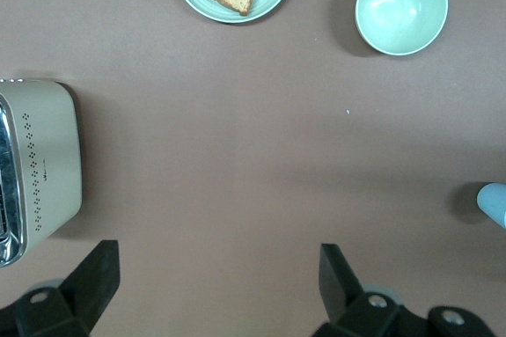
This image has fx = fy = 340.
Query: What's the horizontal offset of the toaster from the tool tip in this view (cm)?
Result: 27.6 cm left
Query: Would moving the gripper 60 cm in its pointing direction leave it still before the toaster?
Result: no
